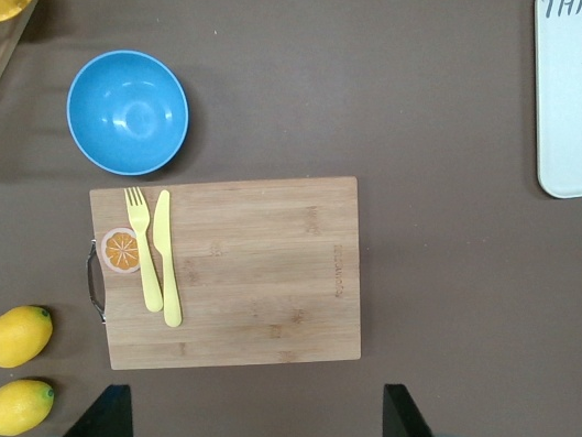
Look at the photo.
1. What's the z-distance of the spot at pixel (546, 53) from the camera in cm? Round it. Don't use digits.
Fifty-two centimetres
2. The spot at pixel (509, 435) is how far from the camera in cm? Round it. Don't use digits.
Fifty-eight centimetres
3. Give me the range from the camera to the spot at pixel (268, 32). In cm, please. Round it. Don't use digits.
Fifty-one centimetres
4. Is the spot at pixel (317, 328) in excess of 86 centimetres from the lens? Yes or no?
No
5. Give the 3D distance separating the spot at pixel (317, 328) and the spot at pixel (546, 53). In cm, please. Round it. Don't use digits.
Forty-four centimetres
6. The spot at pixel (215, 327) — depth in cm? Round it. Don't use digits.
Fifty-four centimetres
